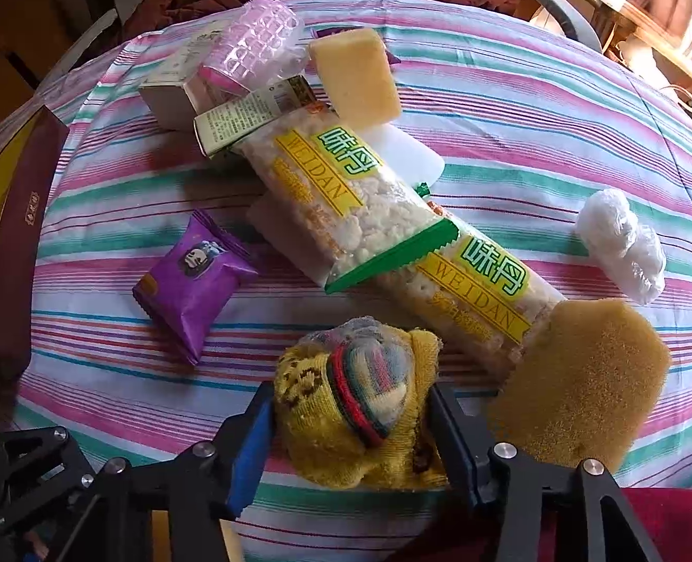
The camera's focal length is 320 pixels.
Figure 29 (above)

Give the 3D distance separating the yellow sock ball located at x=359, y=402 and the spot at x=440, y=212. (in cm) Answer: 9.8
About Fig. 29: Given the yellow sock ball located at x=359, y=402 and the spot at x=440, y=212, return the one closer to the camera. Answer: yellow sock ball located at x=359, y=402
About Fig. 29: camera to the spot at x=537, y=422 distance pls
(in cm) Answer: 8.6
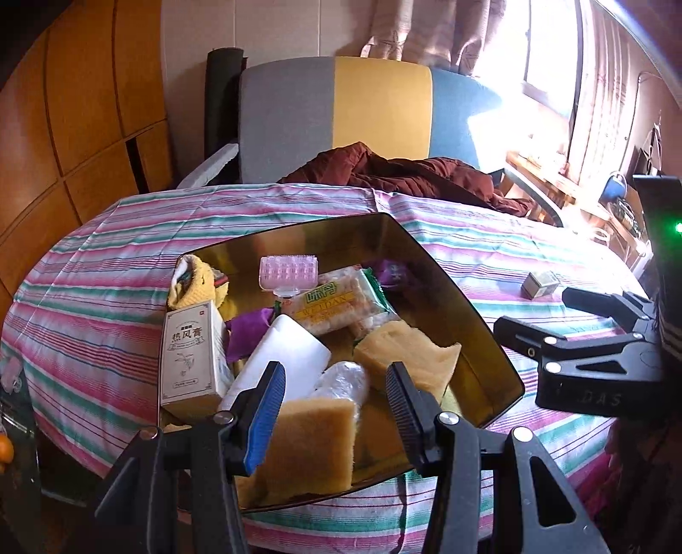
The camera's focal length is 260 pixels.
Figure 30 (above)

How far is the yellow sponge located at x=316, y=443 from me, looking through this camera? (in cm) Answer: 13.3
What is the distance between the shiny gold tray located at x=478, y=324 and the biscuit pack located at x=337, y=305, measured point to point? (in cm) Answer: 13.3
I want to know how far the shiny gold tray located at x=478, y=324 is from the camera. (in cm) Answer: 21.4
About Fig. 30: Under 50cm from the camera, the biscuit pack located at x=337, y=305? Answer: Yep
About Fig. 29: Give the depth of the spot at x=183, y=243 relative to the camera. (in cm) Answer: 13.6
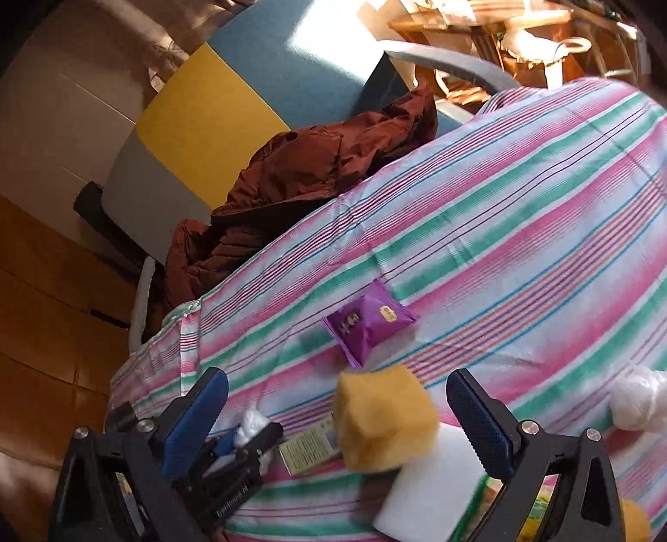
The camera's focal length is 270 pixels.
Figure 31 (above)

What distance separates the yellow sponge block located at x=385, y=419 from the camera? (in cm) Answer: 12.4
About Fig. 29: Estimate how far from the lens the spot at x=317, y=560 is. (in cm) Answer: 11.1
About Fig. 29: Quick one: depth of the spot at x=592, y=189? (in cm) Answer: 17.2
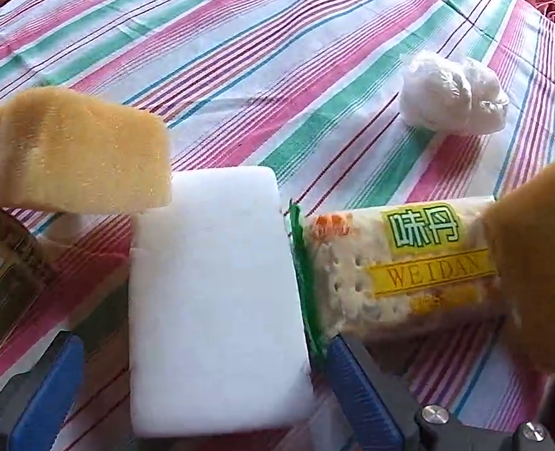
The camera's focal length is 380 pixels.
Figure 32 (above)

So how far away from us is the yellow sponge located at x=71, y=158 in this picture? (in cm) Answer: 9.1
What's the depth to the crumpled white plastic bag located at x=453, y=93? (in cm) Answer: 17.3
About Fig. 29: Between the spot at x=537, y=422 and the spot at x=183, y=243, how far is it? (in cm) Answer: 16.6
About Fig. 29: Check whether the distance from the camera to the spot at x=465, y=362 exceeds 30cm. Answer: Nope
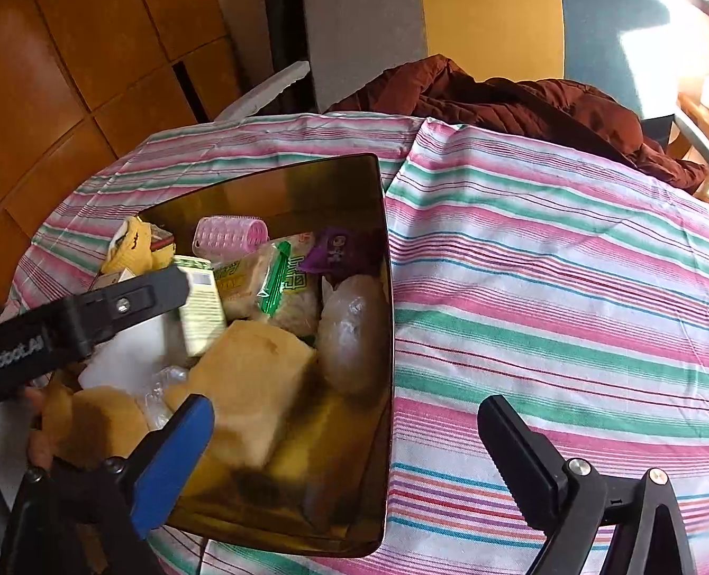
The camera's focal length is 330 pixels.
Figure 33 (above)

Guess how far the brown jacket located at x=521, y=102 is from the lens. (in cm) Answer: 41.0
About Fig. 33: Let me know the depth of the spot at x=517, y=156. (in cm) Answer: 32.2
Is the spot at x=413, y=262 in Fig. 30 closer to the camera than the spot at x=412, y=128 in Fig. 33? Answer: Yep
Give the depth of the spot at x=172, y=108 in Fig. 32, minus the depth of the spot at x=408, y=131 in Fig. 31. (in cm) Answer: -19.0
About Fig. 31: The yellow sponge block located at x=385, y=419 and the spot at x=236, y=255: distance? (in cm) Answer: 41.0
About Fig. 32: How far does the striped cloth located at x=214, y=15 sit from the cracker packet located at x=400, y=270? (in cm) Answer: 20.5
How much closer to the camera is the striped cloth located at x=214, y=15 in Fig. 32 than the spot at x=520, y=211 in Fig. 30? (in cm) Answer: 35.6
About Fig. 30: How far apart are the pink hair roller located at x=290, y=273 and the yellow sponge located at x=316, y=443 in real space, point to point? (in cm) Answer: 19.0
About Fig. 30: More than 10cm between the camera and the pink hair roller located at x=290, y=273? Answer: Yep
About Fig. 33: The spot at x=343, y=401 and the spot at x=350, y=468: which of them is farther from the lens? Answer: spot at x=343, y=401
